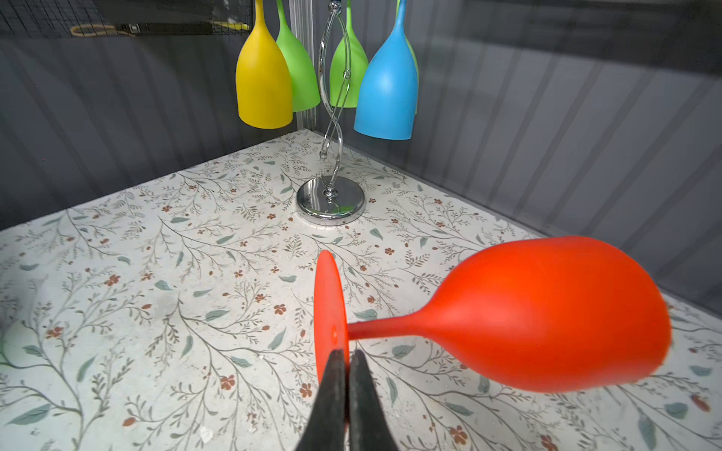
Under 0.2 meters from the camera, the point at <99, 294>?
No.
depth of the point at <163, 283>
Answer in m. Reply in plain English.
It's 0.374 meters away.
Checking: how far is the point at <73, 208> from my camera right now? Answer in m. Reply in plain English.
0.487 meters from the camera.
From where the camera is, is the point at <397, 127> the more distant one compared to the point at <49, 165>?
No.
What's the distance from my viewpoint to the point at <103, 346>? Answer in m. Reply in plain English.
Estimated at 0.305 meters.
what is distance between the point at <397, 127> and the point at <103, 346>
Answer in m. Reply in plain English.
Estimated: 0.440 meters.
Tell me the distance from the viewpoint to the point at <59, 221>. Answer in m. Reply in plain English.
The point at <59, 221> sits about 0.459 meters away.
